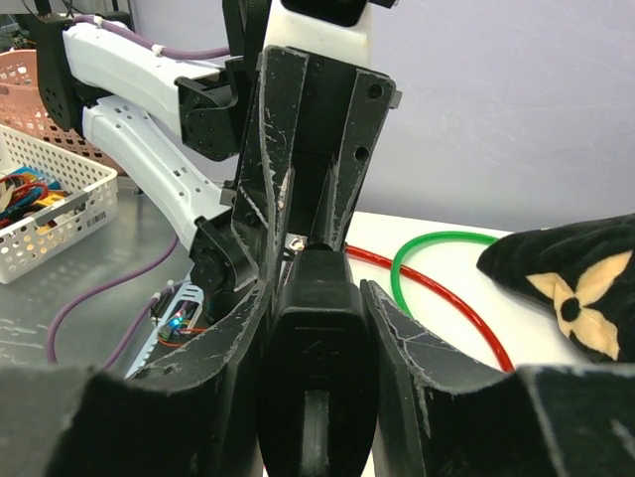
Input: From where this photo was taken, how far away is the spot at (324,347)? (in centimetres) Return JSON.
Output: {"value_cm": 9.5}
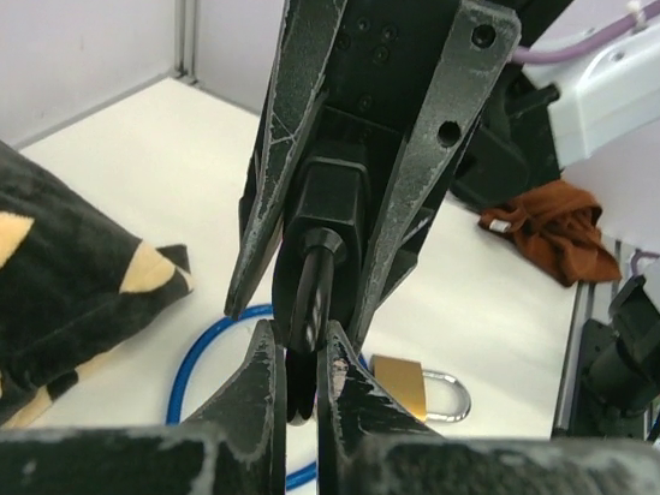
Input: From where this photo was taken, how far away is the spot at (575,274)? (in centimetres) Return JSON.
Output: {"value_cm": 67.6}
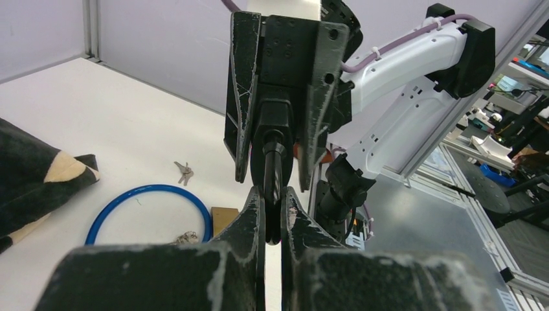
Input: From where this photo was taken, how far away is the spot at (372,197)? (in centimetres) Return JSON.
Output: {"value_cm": 74.1}
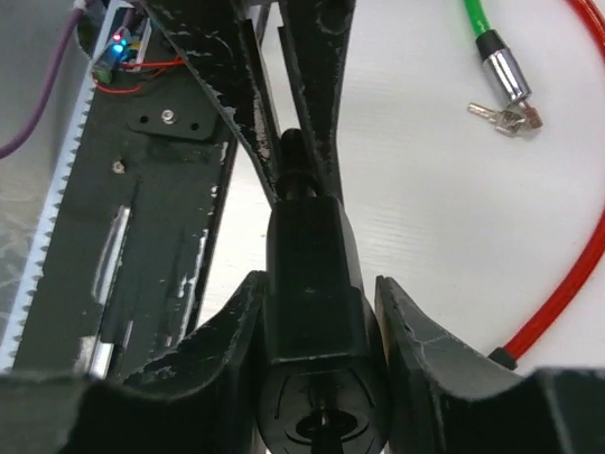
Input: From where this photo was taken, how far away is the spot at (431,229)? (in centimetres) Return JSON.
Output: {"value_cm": 34.6}
